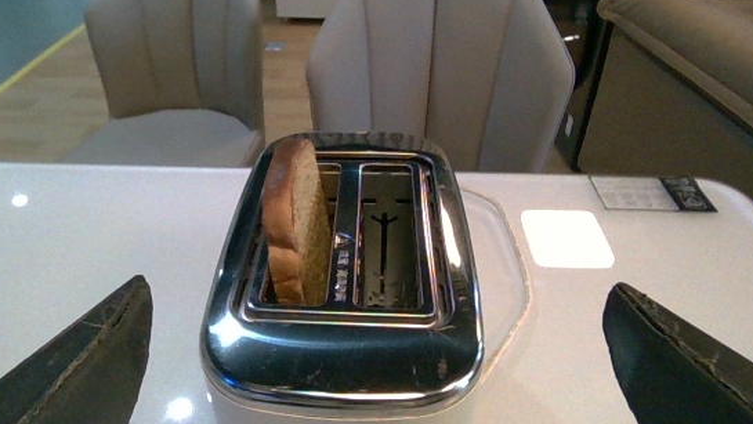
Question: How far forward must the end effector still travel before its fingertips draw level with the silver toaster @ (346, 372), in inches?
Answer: 4.2 inches.

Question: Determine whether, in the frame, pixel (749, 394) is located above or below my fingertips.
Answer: Below.

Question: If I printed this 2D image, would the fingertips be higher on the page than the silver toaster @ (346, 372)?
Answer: Yes.

